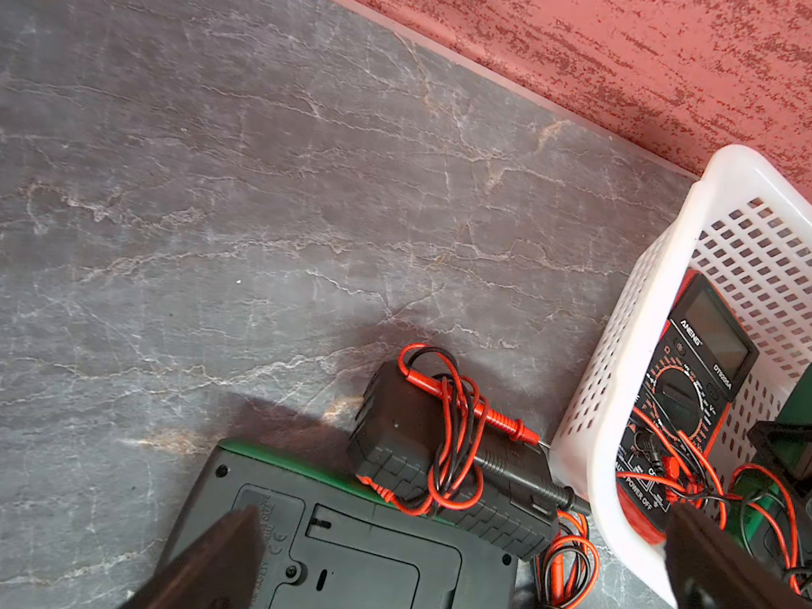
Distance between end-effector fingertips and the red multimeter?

28.2 centimetres

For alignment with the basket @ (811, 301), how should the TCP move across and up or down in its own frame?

right 27.4 centimetres, then down 6.7 centimetres

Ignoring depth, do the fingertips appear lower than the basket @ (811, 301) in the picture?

yes

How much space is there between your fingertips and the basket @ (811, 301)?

36.1 centimetres

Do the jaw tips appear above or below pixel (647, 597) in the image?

above

